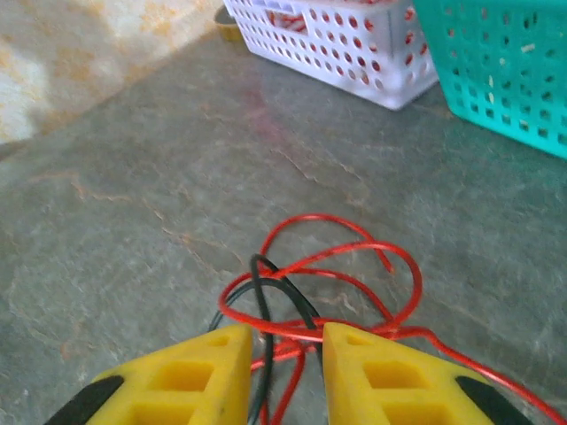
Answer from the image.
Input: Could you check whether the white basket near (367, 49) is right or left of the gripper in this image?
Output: right
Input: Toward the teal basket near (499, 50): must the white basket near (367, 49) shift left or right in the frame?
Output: right
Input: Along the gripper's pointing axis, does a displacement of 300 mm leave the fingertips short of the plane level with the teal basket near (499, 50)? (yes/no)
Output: no
